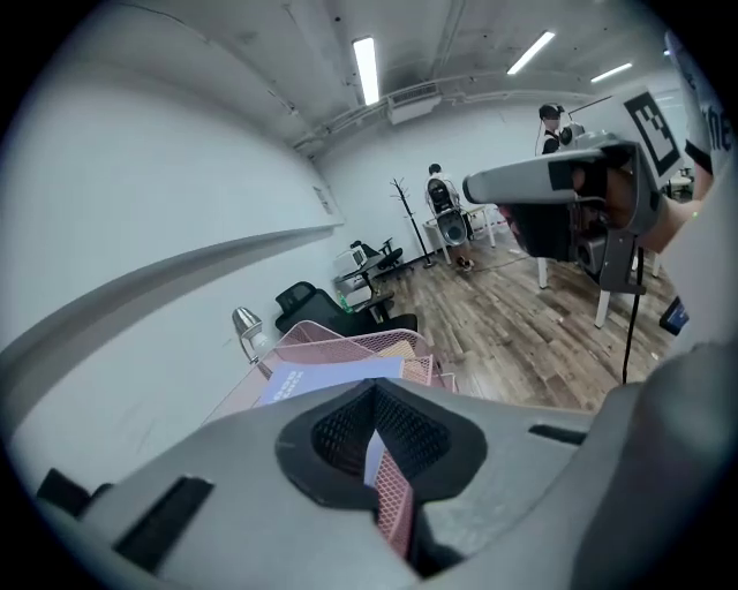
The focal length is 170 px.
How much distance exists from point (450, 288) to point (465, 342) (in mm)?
1066

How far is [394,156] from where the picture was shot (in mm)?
3168

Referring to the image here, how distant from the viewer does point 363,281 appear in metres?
3.166

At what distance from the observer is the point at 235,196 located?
3.361 ft

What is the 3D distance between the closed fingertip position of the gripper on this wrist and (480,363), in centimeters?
140.8

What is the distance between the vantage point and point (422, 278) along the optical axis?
9.925 feet

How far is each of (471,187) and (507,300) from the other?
197.8 cm

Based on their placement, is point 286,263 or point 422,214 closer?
point 286,263

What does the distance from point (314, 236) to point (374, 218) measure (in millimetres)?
1795

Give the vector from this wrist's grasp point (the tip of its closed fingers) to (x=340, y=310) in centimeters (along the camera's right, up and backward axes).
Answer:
(-27.2, -8.9, -143.7)

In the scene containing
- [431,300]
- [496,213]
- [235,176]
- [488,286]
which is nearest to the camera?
[235,176]

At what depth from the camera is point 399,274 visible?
3768 millimetres

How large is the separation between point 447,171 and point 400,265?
7.907ft

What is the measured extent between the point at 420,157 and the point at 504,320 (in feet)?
12.061

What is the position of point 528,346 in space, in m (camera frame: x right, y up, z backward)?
(1.187, -0.388, -1.016)

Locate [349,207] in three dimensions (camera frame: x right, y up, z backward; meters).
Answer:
(-0.458, 1.968, -3.703)

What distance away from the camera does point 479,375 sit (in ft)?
3.530

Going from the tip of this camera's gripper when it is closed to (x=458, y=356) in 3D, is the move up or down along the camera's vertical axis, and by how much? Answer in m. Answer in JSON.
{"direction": "down", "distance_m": 0.461}

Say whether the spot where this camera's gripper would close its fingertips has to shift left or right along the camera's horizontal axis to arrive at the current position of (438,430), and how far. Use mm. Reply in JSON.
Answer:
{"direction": "right", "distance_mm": 23}

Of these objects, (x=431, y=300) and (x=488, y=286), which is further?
(x=431, y=300)

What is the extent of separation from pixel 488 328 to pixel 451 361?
0.468 m

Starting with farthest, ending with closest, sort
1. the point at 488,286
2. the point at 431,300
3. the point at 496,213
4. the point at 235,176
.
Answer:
the point at 496,213, the point at 431,300, the point at 488,286, the point at 235,176

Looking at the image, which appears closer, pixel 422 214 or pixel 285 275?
pixel 285 275

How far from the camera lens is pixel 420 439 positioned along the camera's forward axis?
0.226 feet

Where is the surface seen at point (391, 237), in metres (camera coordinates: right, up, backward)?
(0.487, 1.303, -3.877)

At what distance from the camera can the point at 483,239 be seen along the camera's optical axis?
10.777 feet

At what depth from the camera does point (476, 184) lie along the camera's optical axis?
10.1 cm
